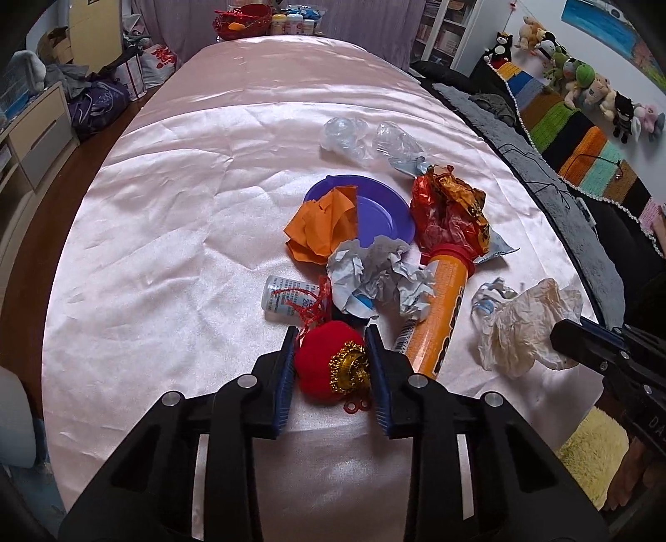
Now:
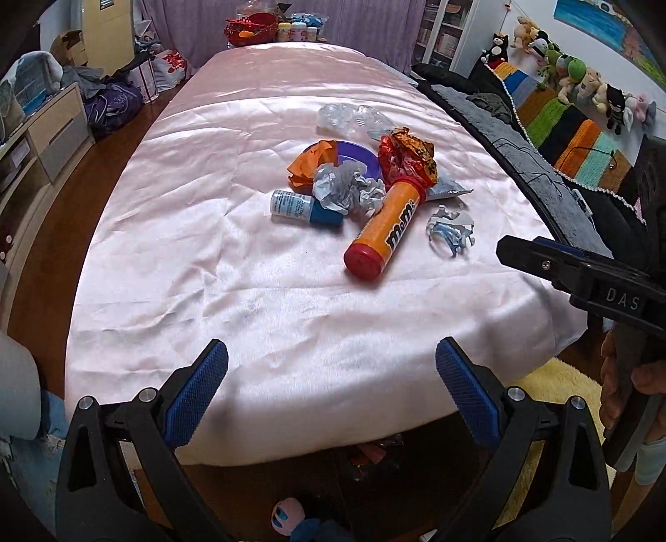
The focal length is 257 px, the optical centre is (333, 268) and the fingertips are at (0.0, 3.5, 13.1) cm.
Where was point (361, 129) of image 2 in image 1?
[382, 156]
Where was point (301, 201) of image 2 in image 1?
[309, 299]
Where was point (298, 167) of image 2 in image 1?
[299, 230]
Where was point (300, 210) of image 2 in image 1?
[307, 314]
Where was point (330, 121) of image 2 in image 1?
[340, 143]
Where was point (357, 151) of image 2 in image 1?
[379, 192]
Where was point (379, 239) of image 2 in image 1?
[427, 368]
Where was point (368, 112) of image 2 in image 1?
[392, 134]
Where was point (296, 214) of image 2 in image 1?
[301, 317]
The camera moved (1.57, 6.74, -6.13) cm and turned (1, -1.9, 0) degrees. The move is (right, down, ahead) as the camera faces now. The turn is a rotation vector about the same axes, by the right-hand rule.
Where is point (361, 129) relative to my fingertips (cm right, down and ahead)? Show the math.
Match in image 1: (382, 156)
Lens distortion: too large to triangulate
Depth by eye ≈ 27.7 cm
Right of the camera ≈ 3.4 cm
Down from the camera ≈ -16.9 cm
Offset = (right, down, depth) - fingertips = (3.4, -16.9, 27.7) - (0.0, 3.5, 13.1) = (3.4, -20.4, 14.6) cm
Is that point where the fingertips would close? no
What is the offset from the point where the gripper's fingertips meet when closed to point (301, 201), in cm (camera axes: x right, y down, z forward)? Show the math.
Match in image 1: (309, 299)
Lens distortion: small
Without the rotation = (309, 299) rotated by (-1, 1.9, 0) degrees = (318, 303)
Parallax in y = 303 - 201 = 102 px
Pixels from centre = 303 - 268 = 35 px
Depth = (focal length × move down - pixels from centre × move ahead) / parallax = (257 × 6.74 - 35 × (-6.13)) / 102 = (1732.18 - (-214.55)) / 102 = 1946.73 / 102 = 19.1 cm
Right of the camera ≈ -2.4 cm
Down from the camera ≈ -5.1 cm
Offset = (right, down, depth) - fingertips = (-2.4, -5.1, 19.1) - (0.0, 3.5, 13.1) = (-2.4, -8.6, 6.0) cm
Is that point where the fingertips would close? no
